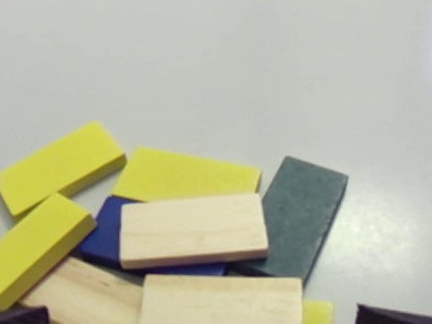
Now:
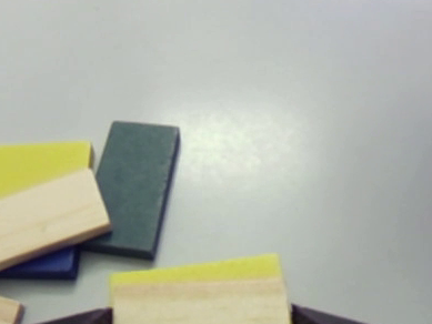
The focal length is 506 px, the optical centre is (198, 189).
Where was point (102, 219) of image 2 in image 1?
[261, 243]
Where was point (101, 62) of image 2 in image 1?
[280, 101]
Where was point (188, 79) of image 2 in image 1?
[360, 136]
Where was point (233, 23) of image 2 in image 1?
[408, 94]
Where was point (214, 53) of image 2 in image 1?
[388, 118]
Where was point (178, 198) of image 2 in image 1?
[334, 243]
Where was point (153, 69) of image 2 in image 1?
[329, 119]
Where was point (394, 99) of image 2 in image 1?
out of view
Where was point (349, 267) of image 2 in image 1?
out of view
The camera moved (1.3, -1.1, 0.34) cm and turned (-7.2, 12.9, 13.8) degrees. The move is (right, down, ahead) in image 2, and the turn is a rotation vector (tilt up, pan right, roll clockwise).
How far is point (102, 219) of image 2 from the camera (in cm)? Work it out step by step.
Match in image 1: (261, 243)
Lens distortion: small
With the camera's turn undone = (261, 243) rotated by (7.2, -12.9, -13.8) degrees = (151, 177)
Shift in x = 151 − 102 = 49 px
Pixels from centre = 151 − 198 = -47 px
Depth = (focal length × move right − pixels from centre × move ahead) ÷ shift = (506 × 1.3 − (-47) × 0.34) ÷ 49 = (657.8 − (-15.98)) ÷ 49 = 673.78 ÷ 49 = 13.8 cm
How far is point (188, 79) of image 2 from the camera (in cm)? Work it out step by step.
Match in image 1: (360, 136)
Lens distortion: too large to triangulate
Depth ≈ 16.9 cm
